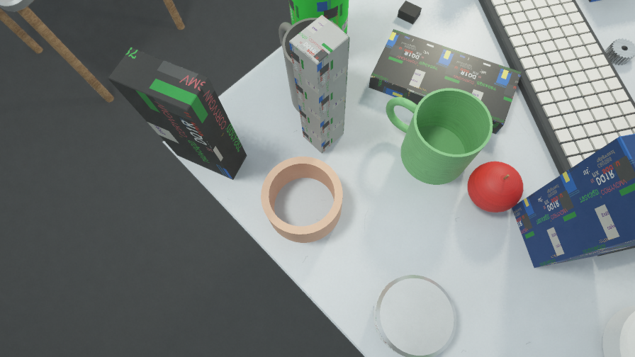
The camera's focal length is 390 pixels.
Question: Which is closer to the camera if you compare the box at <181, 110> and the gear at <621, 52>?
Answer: That's the box.

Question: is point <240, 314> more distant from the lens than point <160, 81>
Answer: Yes.

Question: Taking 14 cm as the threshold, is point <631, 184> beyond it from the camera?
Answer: Yes.

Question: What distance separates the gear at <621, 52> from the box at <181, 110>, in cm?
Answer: Just about 58.4 cm.

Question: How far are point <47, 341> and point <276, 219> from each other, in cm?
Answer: roughly 107.6 cm

